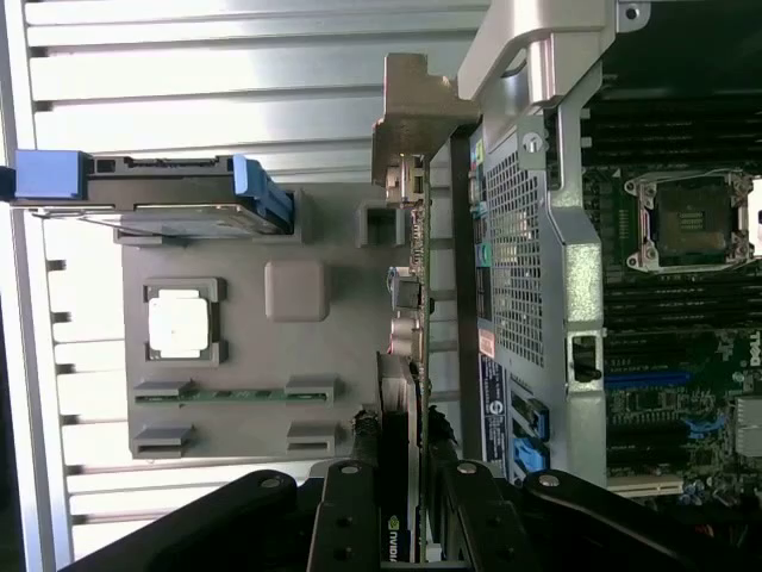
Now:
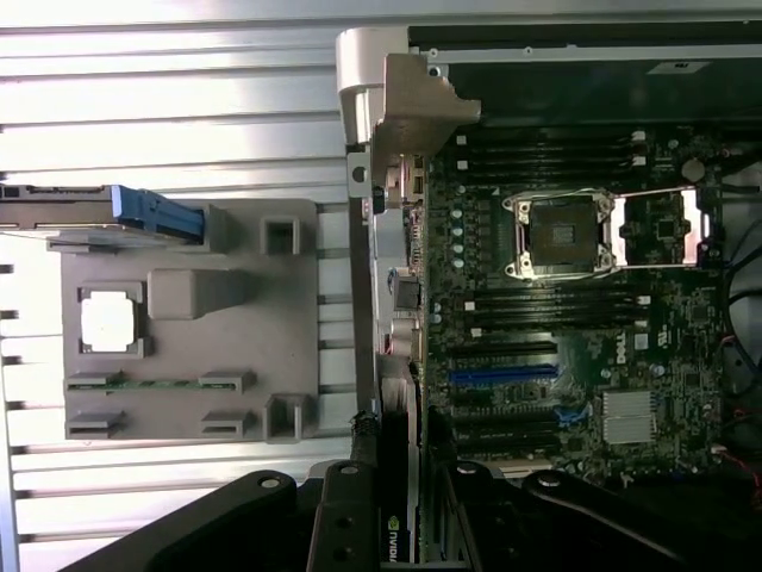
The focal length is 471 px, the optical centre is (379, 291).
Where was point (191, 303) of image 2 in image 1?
[320, 301]
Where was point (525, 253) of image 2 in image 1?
[650, 242]
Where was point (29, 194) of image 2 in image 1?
[127, 168]
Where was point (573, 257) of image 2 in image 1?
[703, 247]
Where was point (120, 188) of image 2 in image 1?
[244, 159]
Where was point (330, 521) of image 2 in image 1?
on the gripper
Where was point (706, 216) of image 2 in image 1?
out of view
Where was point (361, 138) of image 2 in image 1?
[536, 97]
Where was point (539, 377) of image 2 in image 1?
[665, 382]
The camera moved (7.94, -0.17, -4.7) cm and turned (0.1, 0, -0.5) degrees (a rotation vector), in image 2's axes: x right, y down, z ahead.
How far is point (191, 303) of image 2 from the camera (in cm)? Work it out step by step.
Match in image 1: (320, 301)
Lens distortion: small
With the camera's turn undone = (320, 301) rotated by (-0.1, 0, 0.5) degrees = (320, 301)
Shift in x = 320 - 191 = 129 px
Pixels from centre = 320 - 379 = -59 px
Depth = (focal length * move right - pixels from centre * move ahead) / shift = (471 * 7.94 - (-59) * (-4.7)) / 129 = (3739.74 - 277.3) / 129 = 3462.44 / 129 = 26.8 cm
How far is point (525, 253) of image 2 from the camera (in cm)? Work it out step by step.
Match in image 1: (650, 242)
Lens distortion: small
With the camera's turn undone = (650, 242) rotated by (-0.1, 0, 0.5) degrees = (650, 245)
Shift in x = 650 - 525 = 125 px
Pixels from centre = 650 - 379 = 271 px
Depth = (focal length * move right - pixels from centre * move ahead) / shift = (471 * 7.94 - 271 * (-4.7)) / 125 = (3739.74 - (-1273.7)) / 125 = 5013.44 / 125 = 40.1 cm
